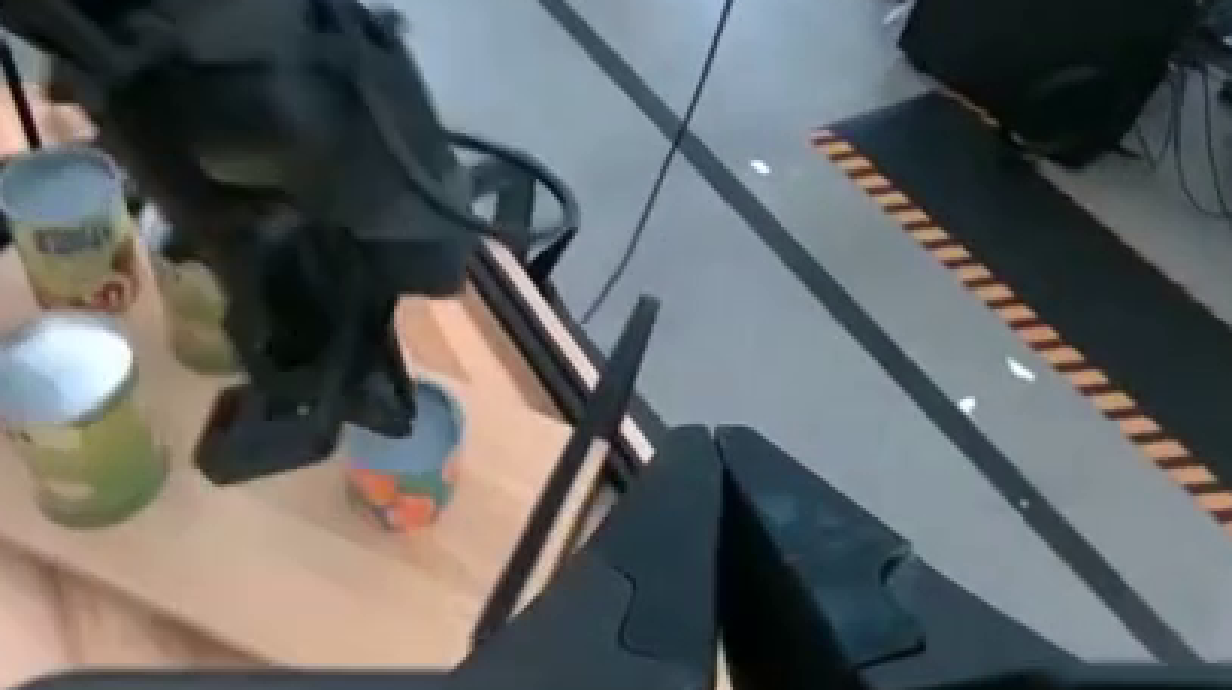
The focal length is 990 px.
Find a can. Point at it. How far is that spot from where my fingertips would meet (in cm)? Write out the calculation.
Where the fingertips would meet: at (723, 463), depth ≈ 10.9 cm
Can: at (62, 367), depth ≈ 46.7 cm
Ahead = object depth − fingertip depth = 46.7 − 10.9 = 35.8 cm
Right of the fingertips ≈ -28.0 cm
Down from the fingertips ≈ 1.6 cm
Distance = √(ahead² + right² + down²) = √(35.8² + (-28.0)² + 1.6²) = 45.5 cm
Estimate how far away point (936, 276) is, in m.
2.154
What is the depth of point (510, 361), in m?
0.694
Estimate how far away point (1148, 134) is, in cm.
263.7
